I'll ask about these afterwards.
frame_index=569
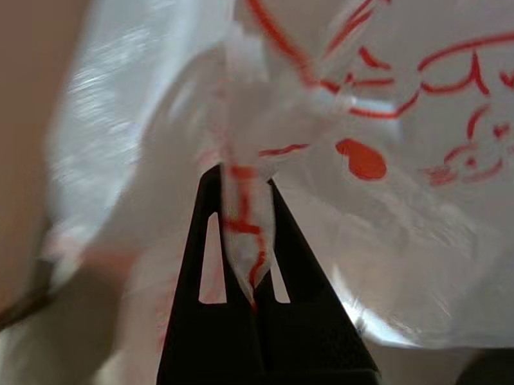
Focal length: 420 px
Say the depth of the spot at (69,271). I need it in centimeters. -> about 47.8 cm
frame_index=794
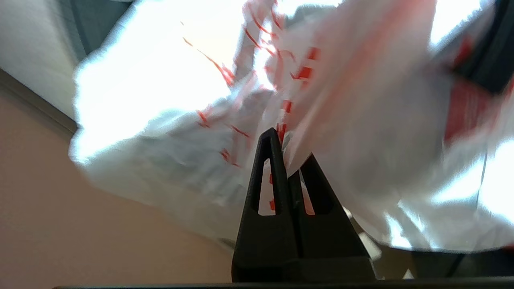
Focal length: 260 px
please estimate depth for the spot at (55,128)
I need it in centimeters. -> about 55.8 cm
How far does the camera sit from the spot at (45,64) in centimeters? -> about 50.6 cm
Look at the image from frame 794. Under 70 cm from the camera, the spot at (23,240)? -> yes
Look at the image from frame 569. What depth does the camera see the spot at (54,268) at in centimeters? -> about 47.2 cm
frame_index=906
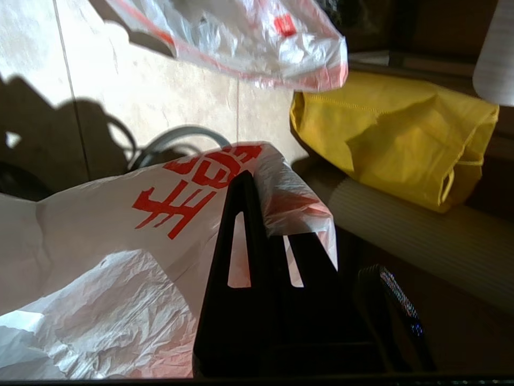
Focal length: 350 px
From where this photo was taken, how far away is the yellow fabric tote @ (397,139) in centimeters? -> about 66.8 cm
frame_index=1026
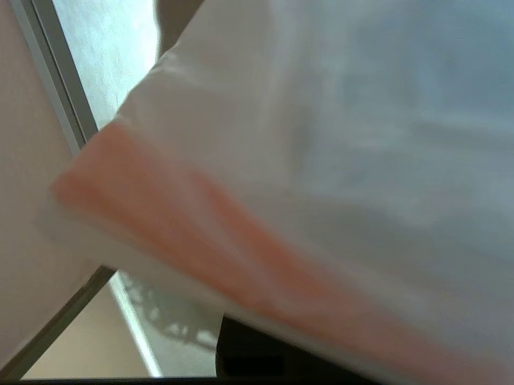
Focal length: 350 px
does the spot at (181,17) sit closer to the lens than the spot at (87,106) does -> yes
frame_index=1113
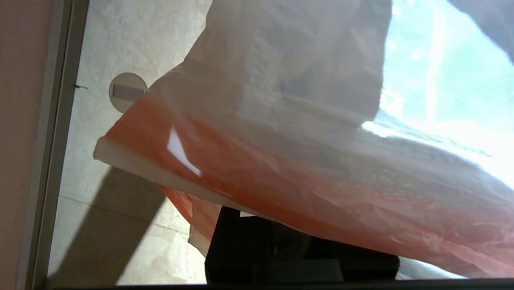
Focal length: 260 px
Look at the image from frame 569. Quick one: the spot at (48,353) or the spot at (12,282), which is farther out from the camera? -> the spot at (48,353)
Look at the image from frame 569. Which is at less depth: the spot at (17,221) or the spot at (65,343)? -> the spot at (17,221)
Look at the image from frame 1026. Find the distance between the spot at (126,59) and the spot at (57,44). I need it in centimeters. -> about 7.7 cm
